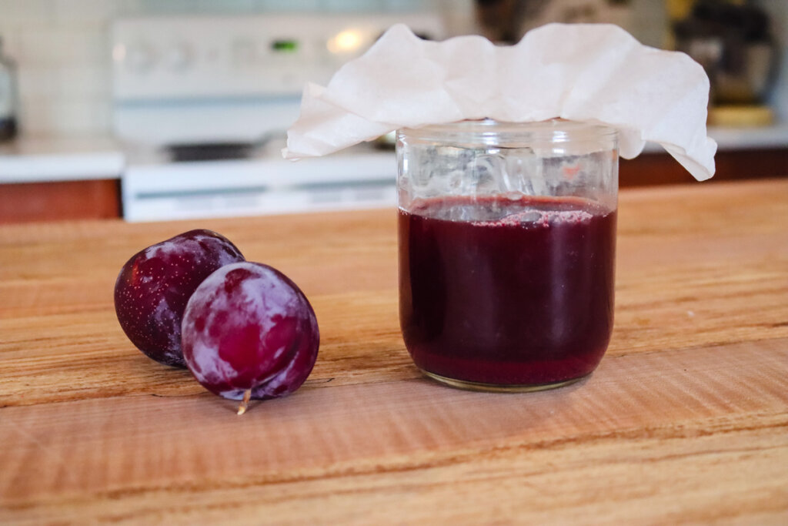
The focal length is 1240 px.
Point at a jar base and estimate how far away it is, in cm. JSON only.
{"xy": [501, 387], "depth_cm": 50.3}
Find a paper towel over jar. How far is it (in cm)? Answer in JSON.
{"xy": [515, 90], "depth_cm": 47.1}
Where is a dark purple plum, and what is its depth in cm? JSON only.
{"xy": [249, 333], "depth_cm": 46.7}
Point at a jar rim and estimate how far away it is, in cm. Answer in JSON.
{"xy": [512, 131], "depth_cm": 48.6}
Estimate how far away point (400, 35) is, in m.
0.471
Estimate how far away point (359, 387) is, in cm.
50.8
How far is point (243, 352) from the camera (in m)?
0.468
